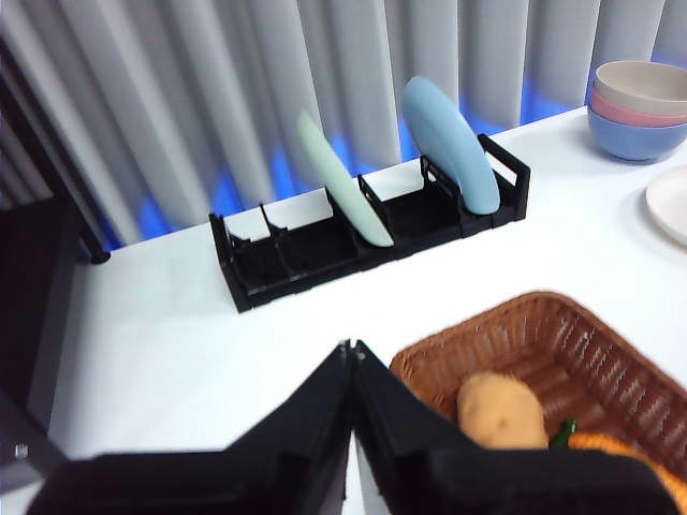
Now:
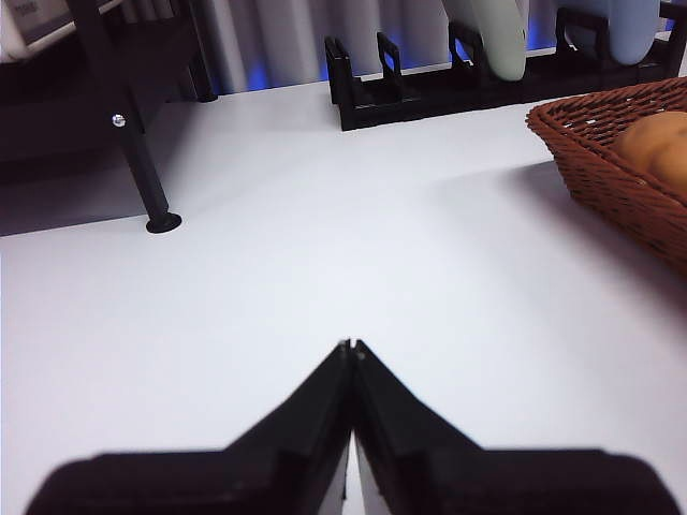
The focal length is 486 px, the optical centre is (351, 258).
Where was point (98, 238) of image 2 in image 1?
[19, 514]
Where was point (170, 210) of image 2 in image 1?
hidden
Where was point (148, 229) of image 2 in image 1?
hidden
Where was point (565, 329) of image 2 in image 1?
out of view
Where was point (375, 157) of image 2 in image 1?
[269, 355]
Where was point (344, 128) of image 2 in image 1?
[238, 309]
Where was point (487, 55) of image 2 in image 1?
[358, 231]
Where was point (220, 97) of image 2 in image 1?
[113, 253]
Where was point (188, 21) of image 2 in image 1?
[67, 206]
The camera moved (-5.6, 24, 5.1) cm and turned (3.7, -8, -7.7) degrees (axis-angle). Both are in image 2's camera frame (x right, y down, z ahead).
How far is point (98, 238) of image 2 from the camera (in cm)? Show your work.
Match in image 1: (19, 514)
Lens distortion: small
Without the rotation = (19, 514) rotated by (-3.7, 8, 7.7) degrees = (71, 491)
Disparity in y = 491 - 238 = 253 px
Pixels from centre = 491 - 258 = 233 px
Depth = (focal length * move down - pixels from centre * move ahead) / disparity = (486 * 24 - 233 * 5.1) / 253 = (11664 - 1188.3) / 253 = 10475.7 / 253 = 41.4 cm
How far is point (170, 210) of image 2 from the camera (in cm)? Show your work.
Match in image 1: hidden, so can't triangulate
Estimated depth ≈ 44.1 cm
